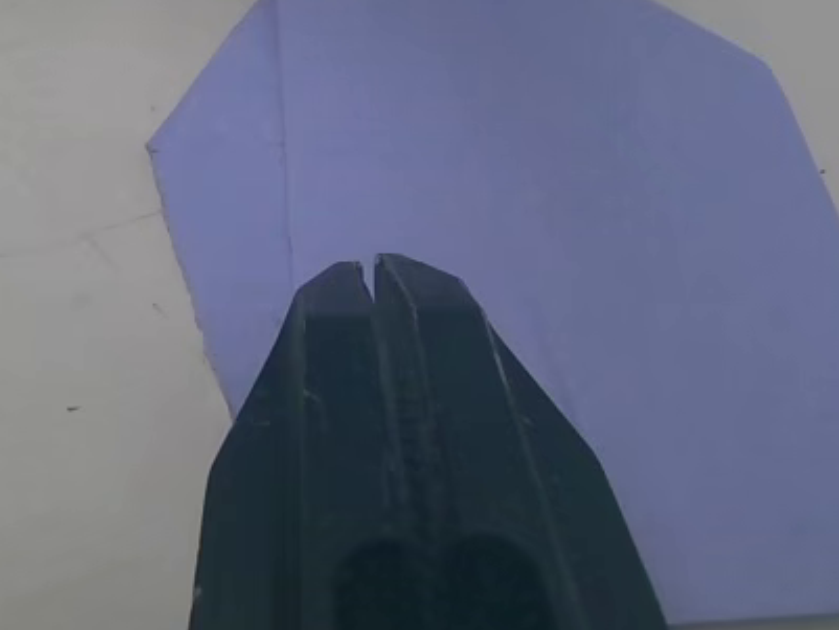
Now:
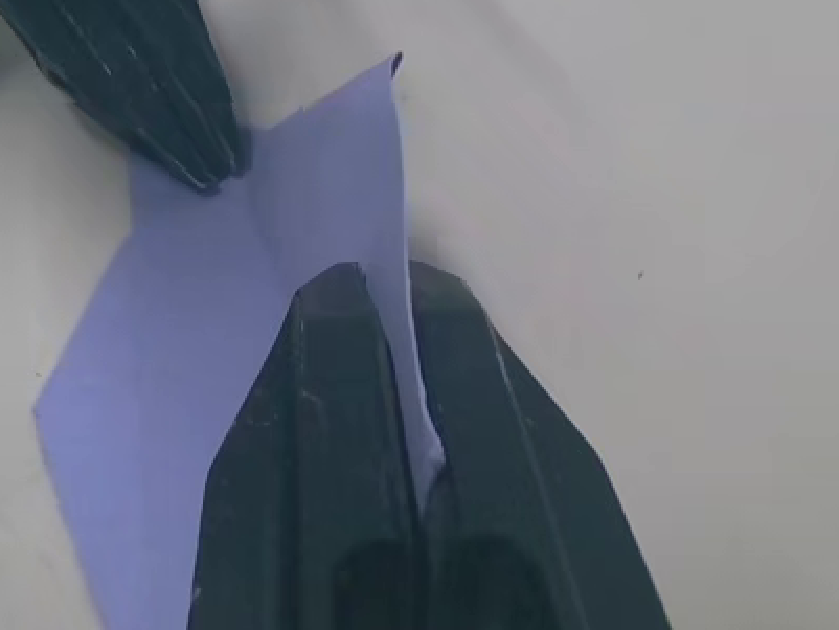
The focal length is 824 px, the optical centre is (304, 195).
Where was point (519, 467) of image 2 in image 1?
on the gripper
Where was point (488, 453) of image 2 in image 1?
on the gripper
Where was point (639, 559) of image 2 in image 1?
on the gripper
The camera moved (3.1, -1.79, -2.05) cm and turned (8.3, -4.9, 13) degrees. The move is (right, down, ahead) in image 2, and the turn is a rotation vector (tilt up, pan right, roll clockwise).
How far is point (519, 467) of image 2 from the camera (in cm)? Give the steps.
Match in image 1: it moves with the camera, so can't triangulate
Depth by eye: about 6.3 cm
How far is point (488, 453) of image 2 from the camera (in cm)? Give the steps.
Match in image 1: it moves with the camera, so can't triangulate
Depth by eye: about 6.3 cm
